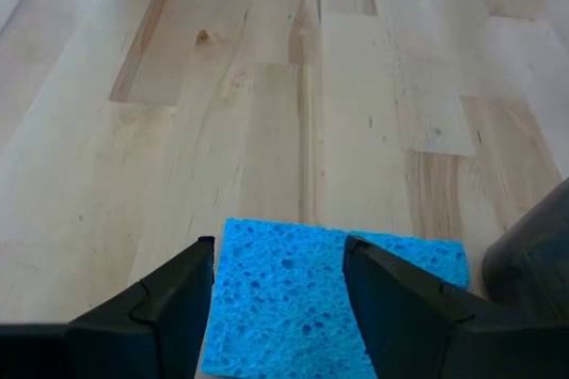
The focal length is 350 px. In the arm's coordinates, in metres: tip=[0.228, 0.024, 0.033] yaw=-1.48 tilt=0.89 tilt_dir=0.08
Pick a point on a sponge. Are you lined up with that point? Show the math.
Sponge: at (300, 305)
Where the gripper would land if lowered vertically: (273, 283)
Error right in the image ≈ 0.010 m
Error up in the image ≈ -0.009 m
Image right, in the arm's axes = (cos(yaw), sin(yaw)) = (cos(-1.48), sin(-1.48)) = (0.091, -0.996)
Image up, in the arm's axes = (-sin(yaw), cos(yaw)) = (0.996, 0.091)
Move = error right × image right + error up × image up = 0.010 × (0.091, -0.996) + (-0.009) × (0.996, 0.091) = (-0.008, -0.011) m
Target = tip + move = (0.228, 0.024) + (-0.008, -0.011) = (0.220, 0.013) m
Distance to move = √((-0.008)² + (-0.011)²) = 0.014 m
Lined up (within 0.02 m)? 0.014 < 0.02, so yes
